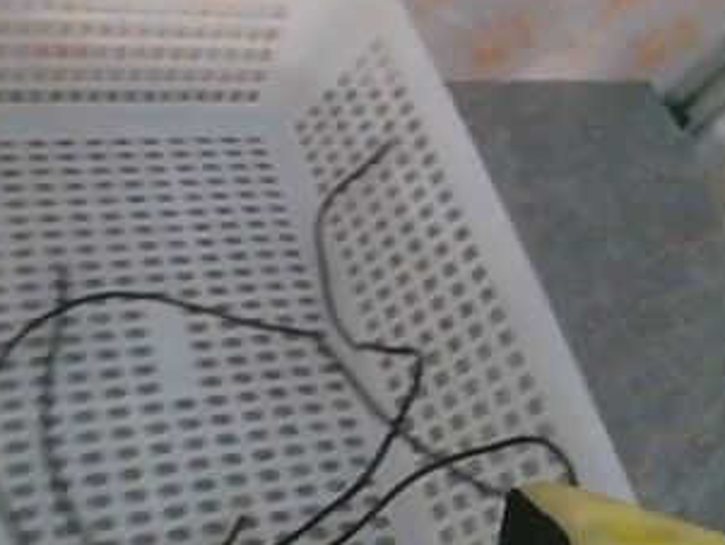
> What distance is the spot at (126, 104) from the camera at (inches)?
19.7 in
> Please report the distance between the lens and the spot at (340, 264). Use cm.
50.4 cm
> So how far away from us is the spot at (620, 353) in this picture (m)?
0.579 m
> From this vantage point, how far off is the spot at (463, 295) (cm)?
44.6 cm
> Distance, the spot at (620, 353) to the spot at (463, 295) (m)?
0.170 m
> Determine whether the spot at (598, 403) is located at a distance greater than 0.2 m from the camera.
yes
